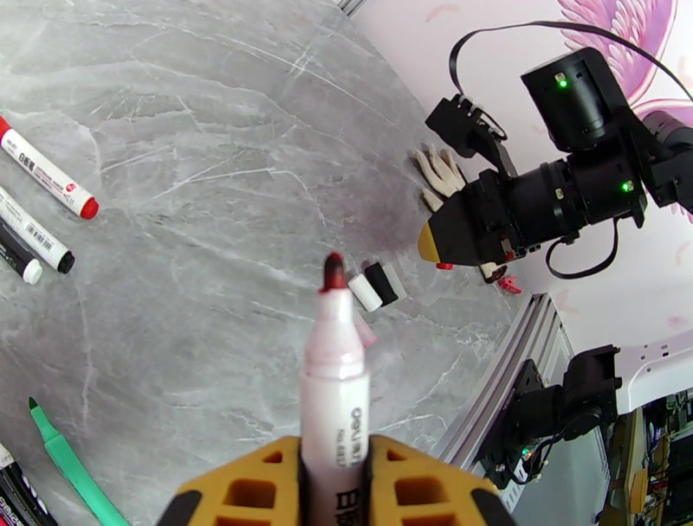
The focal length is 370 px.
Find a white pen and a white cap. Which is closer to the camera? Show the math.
White pen: pixel (335, 381), depth ≈ 7.6 cm
White cap: pixel (372, 300), depth ≈ 30.3 cm
Compare the depths: 7.6 < 30.3
Answer: white pen
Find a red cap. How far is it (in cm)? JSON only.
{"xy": [90, 208], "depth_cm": 18.6}
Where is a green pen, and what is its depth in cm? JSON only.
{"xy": [56, 445], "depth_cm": 12.7}
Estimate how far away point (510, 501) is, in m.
0.33
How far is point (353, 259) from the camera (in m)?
0.33
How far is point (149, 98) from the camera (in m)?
0.26
